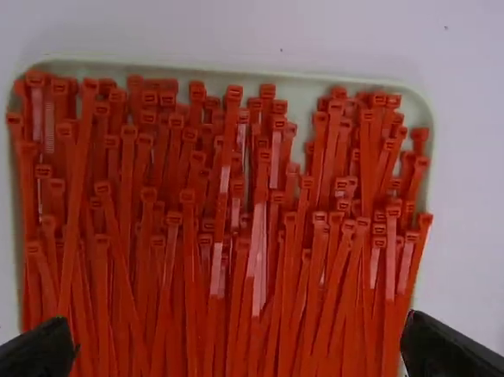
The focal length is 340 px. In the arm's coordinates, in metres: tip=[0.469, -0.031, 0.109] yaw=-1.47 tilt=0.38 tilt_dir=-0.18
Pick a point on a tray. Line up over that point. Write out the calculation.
Tray: at (301, 82)
Where the gripper would land: (216, 248)
Error right in the picture ≈ 0.055 m
Error up in the picture ≈ 0.104 m
Picture right, in the arm's axes = (cos(yaw), sin(yaw)) = (cos(-1.47), sin(-1.47)) = (0.101, -0.995)
Picture up, in the arm's axes = (-sin(yaw), cos(yaw)) = (0.995, 0.101)
Move = error right · picture right + error up · picture up = 0.055 · (0.101, -0.995) + 0.104 · (0.995, 0.101) = (0.109, -0.044) m
Target = tip + move = (0.469, -0.031) + (0.109, -0.044) = (0.578, -0.075) m
Distance to move = √(0.109² + (-0.044)²) = 0.118 m
Lined up before the move (within 0.02 m)? 0.118 ≥ 0.02, so no
